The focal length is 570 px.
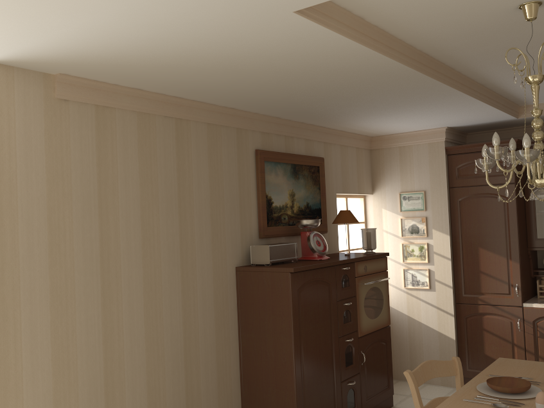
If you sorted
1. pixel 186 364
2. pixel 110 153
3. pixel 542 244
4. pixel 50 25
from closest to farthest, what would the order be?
1. pixel 50 25
2. pixel 110 153
3. pixel 186 364
4. pixel 542 244

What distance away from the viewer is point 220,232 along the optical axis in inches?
158

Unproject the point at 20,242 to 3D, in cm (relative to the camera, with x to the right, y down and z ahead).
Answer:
(-125, 19, 281)

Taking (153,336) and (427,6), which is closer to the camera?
(427,6)

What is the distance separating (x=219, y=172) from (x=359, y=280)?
4.86ft

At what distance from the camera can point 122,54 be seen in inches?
107

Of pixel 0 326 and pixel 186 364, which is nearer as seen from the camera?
pixel 0 326

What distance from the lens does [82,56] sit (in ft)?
8.94

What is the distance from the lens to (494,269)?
5.30 metres

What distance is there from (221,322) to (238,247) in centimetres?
55

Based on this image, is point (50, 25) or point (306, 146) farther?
point (306, 146)

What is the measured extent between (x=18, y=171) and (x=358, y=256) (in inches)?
111

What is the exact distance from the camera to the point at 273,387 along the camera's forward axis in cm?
392

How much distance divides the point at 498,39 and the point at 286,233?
7.11 feet

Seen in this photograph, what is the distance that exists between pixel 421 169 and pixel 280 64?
303 cm

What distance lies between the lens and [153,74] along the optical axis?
10.2 feet

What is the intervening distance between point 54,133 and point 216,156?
4.22 ft

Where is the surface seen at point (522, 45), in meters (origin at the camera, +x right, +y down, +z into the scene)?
(1.42, -0.90, 3.26)

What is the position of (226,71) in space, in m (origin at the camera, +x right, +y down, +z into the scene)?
(-0.25, -0.73, 3.12)

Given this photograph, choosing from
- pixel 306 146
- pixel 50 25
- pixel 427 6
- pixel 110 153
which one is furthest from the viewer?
pixel 306 146

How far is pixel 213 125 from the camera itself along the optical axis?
4.02 meters

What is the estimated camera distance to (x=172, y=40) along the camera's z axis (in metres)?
2.56

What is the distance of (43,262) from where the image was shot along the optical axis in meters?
2.90
